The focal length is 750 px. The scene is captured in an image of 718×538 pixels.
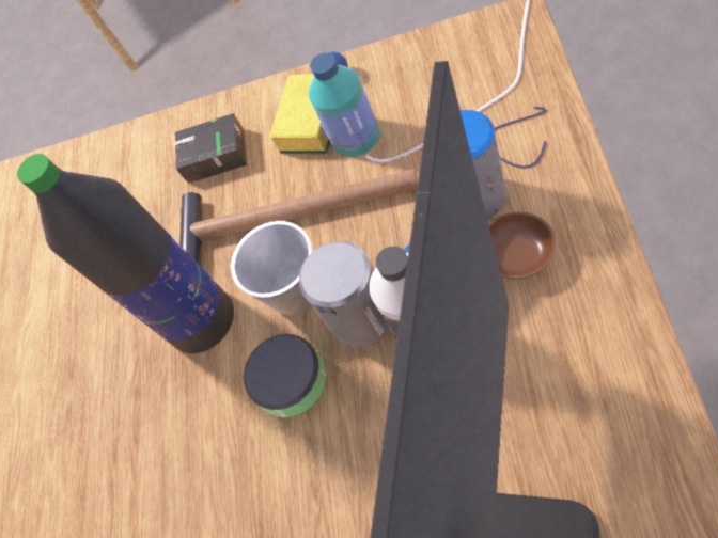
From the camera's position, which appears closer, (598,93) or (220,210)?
(220,210)

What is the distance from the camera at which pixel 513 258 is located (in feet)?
2.646

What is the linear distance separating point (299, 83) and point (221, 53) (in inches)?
53.29

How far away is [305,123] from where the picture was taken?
937mm

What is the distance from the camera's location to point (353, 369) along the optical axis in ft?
2.629

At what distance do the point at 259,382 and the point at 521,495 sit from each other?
28.7 cm

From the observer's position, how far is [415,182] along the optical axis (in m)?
0.869

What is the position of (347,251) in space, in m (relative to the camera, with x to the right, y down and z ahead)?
(-0.011, -0.018, 0.742)

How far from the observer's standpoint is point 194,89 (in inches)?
85.92

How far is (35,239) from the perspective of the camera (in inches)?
40.37

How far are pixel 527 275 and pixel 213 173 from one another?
0.444 metres

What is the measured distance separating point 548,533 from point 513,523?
1.24 inches

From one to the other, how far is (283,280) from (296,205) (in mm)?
93

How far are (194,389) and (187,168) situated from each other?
296 mm

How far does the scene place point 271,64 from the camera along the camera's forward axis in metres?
2.141

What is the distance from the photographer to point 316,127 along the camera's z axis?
3.046 feet

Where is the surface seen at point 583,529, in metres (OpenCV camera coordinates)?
(0.197, 0.229, 0.657)

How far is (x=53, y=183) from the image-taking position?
63.1 centimetres

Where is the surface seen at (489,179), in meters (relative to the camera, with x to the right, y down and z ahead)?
(0.137, -0.093, 0.783)
